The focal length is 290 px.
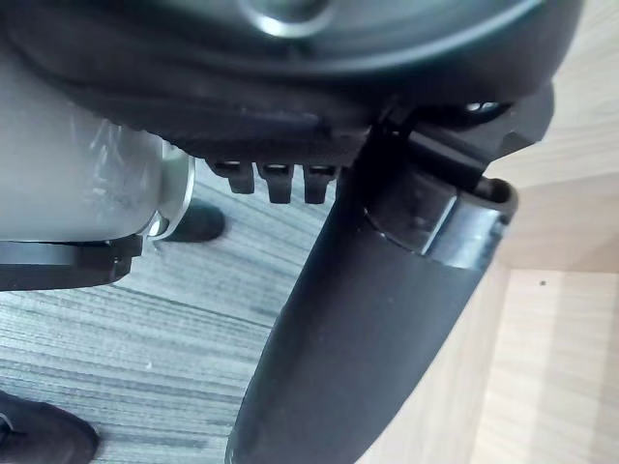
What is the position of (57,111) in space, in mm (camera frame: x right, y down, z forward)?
(-64, -33, 69)

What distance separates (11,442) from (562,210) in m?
0.74

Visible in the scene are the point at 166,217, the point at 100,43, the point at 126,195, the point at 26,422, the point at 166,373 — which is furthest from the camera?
the point at 166,373

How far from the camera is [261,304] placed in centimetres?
50.2

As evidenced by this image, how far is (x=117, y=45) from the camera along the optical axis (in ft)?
0.12

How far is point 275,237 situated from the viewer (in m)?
0.52

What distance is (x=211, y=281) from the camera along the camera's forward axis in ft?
1.53

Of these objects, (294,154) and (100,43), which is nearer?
(100,43)

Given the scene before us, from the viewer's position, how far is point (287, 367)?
0.195 feet

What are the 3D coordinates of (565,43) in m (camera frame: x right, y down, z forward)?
(0.038, -0.032, 0.045)

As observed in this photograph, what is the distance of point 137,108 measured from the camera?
48 mm

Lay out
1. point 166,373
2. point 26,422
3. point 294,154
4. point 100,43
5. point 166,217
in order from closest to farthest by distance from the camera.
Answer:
point 100,43 → point 294,154 → point 166,217 → point 26,422 → point 166,373

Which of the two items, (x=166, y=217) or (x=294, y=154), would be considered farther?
(x=166, y=217)

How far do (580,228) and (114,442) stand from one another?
73.1 cm

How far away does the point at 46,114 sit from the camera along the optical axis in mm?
68

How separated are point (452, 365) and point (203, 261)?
538mm

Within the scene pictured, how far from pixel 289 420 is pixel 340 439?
12 mm

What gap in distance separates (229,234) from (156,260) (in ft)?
0.37

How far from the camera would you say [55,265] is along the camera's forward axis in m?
0.10

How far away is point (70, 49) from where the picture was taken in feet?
0.12

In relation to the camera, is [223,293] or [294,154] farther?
[223,293]

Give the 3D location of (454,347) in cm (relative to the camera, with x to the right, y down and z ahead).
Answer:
(28.0, 21.2, 61.6)

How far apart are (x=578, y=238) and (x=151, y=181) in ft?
1.91
